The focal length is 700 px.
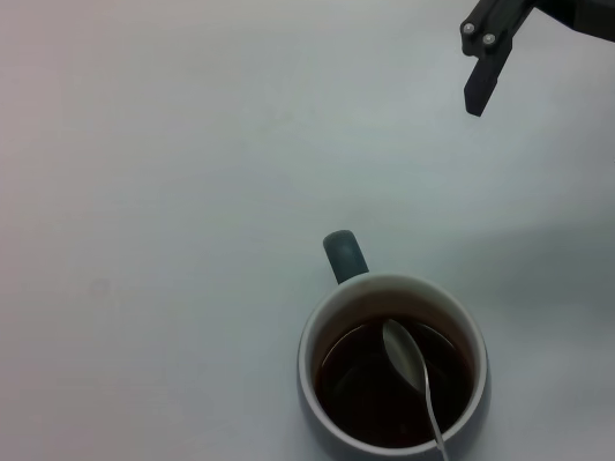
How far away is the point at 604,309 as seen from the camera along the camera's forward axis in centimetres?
37.1

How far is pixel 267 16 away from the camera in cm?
47.8

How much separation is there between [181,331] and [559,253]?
21.4 cm

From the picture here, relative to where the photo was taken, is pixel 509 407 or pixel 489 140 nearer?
pixel 509 407

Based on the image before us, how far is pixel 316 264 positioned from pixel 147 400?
0.121 m

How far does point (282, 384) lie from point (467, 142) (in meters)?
0.179

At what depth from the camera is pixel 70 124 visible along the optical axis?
1.526ft

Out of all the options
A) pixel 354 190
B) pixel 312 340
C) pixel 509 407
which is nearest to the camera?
pixel 312 340

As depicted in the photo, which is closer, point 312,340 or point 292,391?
point 312,340

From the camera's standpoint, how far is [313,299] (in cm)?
39.5

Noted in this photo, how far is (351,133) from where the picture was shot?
0.433 m

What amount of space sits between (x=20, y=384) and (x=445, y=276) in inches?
9.75

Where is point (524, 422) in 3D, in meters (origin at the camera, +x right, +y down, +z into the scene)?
(0.109, 0.097, 0.355)

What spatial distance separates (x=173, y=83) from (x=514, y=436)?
0.299 m

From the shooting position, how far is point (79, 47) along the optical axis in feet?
1.602

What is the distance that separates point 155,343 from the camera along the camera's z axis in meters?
0.399

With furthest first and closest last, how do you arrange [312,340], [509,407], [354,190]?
[354,190] → [509,407] → [312,340]

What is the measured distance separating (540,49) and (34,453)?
0.378 m

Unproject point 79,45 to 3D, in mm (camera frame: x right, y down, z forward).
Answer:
(-156, -126, 489)

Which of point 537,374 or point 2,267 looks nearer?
point 537,374

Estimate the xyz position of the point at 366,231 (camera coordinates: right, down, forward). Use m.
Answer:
(0.034, 0.001, 0.407)

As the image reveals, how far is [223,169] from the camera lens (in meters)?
0.437

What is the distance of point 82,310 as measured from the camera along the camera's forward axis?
0.413 meters
